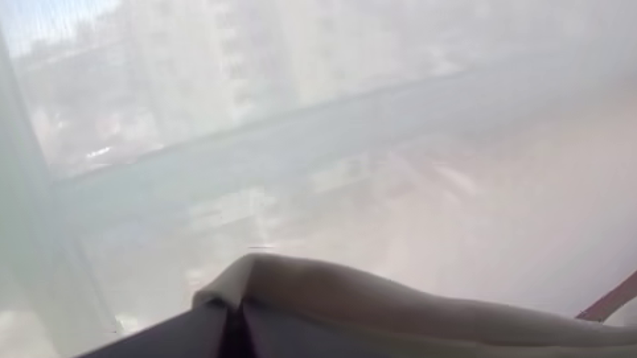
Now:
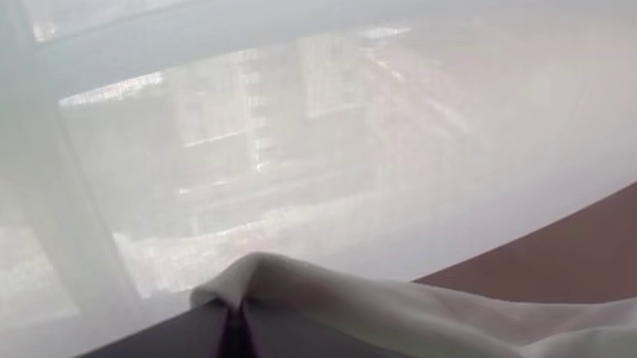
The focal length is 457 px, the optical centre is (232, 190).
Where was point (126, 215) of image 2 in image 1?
hidden
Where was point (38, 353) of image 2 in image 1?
out of view
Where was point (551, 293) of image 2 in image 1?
out of view
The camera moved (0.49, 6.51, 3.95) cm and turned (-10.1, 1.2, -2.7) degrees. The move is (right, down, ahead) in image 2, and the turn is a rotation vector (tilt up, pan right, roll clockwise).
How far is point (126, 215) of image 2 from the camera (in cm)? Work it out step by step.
Match in image 1: hidden, so can't triangulate
Depth by eye: about 53.1 cm
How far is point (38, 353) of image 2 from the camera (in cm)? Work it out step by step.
Match in image 1: out of view, so can't triangulate
Depth by eye: about 63.1 cm
